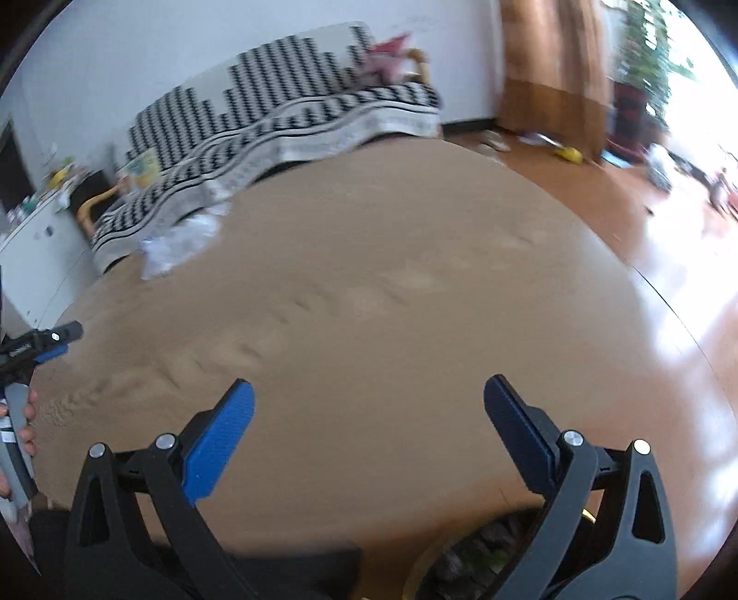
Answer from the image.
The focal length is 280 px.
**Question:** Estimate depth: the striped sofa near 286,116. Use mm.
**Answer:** 882 mm

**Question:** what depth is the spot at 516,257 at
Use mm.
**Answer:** 201 mm

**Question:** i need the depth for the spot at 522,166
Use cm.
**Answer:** 125.0 cm

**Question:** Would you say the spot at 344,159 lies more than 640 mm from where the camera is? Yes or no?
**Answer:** no

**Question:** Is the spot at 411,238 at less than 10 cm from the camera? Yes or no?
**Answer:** no

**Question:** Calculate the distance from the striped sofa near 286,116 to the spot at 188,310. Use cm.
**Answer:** 97.0 cm

